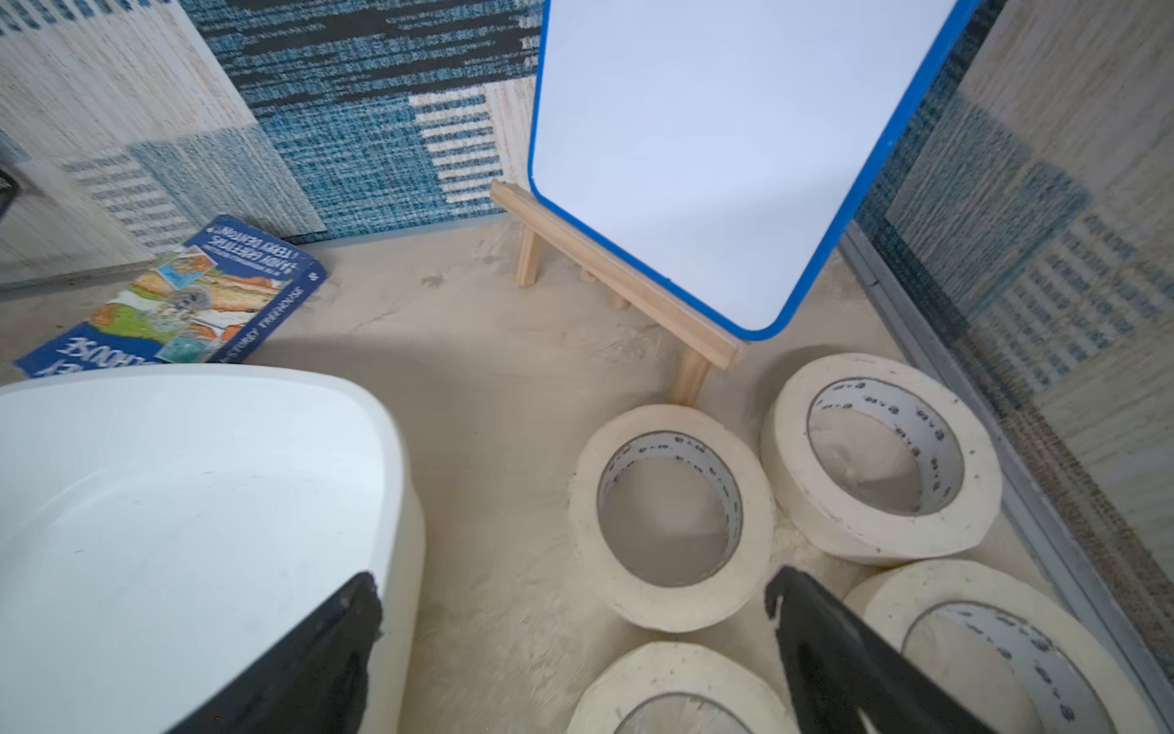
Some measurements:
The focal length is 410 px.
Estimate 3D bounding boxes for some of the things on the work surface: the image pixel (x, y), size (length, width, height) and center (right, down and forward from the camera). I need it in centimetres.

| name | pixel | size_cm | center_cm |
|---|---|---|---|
| masking tape roll | [958, 500] | [11.9, 11.1, 3.7] | [16.9, 5.2, 25.6] |
| wooden easel | [707, 344] | [20.6, 4.5, 9.0] | [0.2, -3.5, 29.7] |
| masking tape roll | [687, 435] | [11.1, 11.1, 3.7] | [4.8, 8.2, 24.8] |

